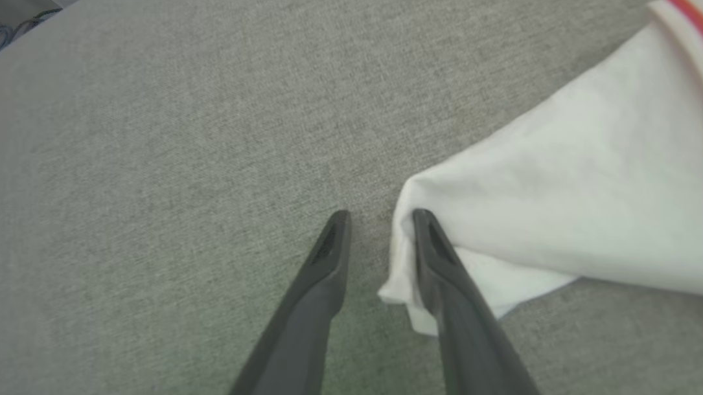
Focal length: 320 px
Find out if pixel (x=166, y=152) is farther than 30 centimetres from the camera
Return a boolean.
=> false
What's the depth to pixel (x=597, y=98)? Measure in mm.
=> 95 millimetres
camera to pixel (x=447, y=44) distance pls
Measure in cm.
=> 11.3 centimetres
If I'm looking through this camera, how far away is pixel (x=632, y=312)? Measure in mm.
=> 81 millimetres
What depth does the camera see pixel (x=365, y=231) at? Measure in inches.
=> 4.0 inches
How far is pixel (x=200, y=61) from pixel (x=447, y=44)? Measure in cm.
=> 10.2 centimetres
